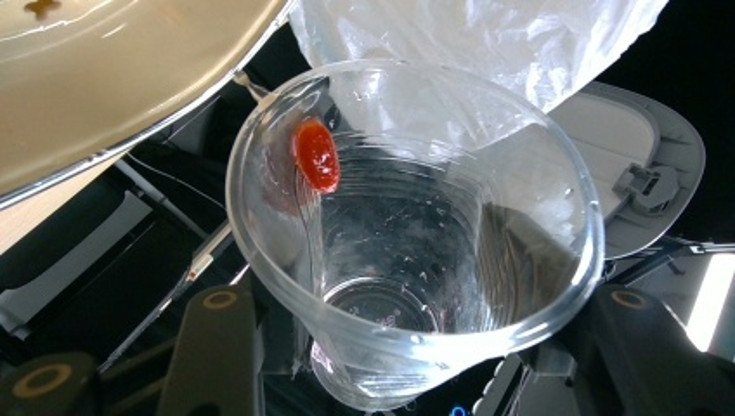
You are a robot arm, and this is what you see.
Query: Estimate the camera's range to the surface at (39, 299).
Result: The depth is 39.4 centimetres.
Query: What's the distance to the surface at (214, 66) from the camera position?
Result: Close to 13.7 centimetres.
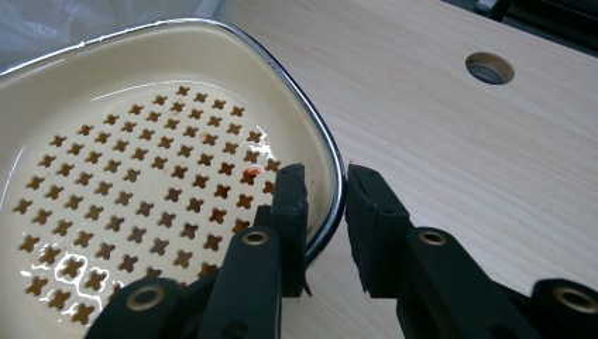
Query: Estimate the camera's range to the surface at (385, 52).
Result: The depth is 32.8 centimetres.
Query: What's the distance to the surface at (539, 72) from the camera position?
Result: Close to 31.5 centimetres.
